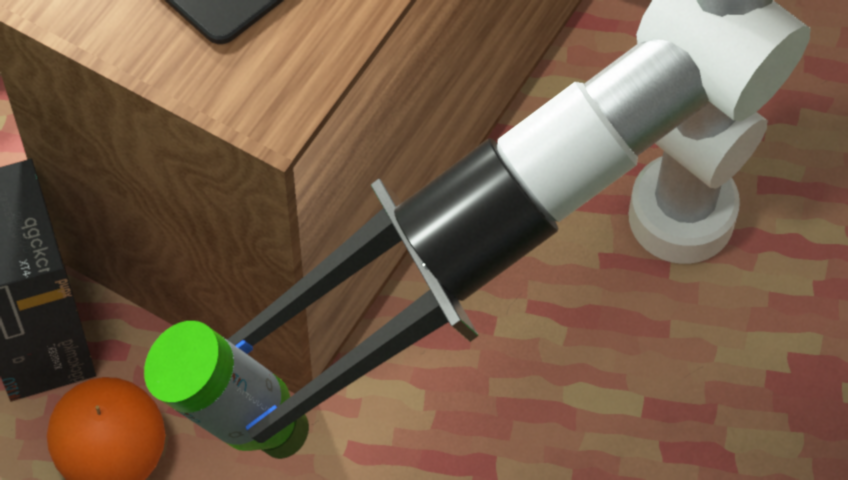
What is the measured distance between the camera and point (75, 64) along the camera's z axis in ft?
4.028

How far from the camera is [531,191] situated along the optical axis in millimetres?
1044

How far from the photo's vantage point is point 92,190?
137.0 centimetres

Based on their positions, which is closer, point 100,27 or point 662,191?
point 100,27

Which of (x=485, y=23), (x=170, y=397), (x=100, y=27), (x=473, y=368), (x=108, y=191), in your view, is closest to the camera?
(x=170, y=397)

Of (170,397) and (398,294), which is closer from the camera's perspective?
(170,397)

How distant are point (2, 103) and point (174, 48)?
0.390m

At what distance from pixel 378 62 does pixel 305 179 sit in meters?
0.116

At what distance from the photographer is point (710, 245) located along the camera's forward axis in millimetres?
1497

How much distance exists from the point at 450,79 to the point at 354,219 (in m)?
0.141

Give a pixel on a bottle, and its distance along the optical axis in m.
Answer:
[219, 388], 1.052 m

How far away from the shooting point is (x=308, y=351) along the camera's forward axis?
55.43 inches

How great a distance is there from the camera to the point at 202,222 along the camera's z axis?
131.2 cm

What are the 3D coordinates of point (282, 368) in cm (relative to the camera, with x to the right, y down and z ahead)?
(-9.7, 8.8, 143.9)

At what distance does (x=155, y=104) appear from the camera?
121.1 cm

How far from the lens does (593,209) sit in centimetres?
153.9

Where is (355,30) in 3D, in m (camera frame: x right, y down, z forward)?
(-0.040, -0.124, 1.236)

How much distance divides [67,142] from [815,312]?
0.547 meters
